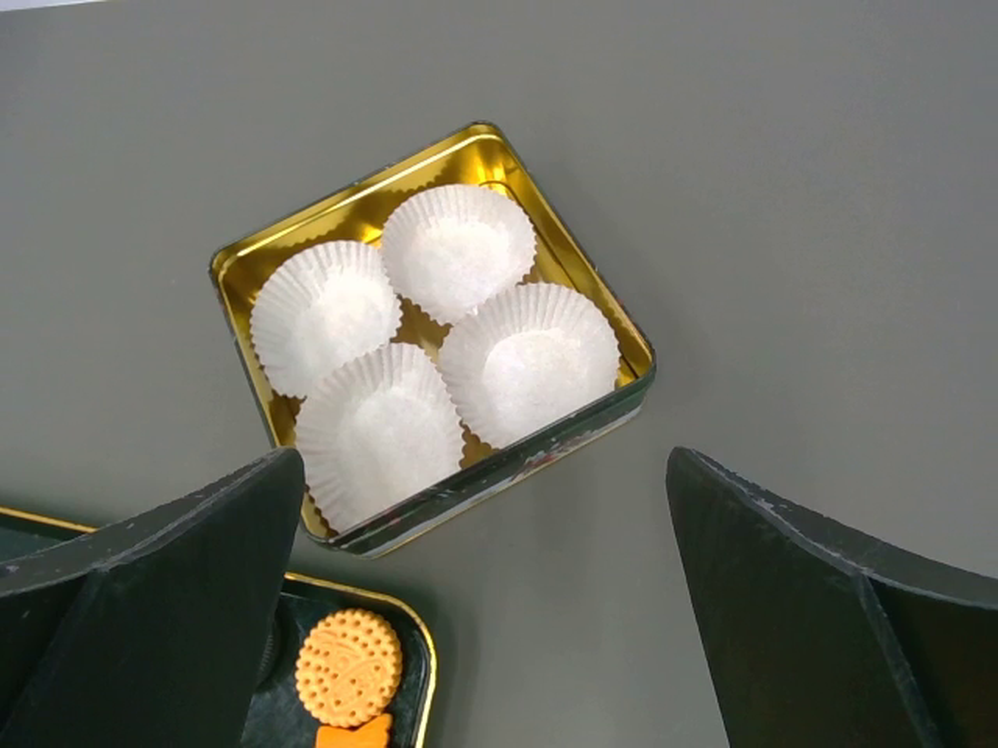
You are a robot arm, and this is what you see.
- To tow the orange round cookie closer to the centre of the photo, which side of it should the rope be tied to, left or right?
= right
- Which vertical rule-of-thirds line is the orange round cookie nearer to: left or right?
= left
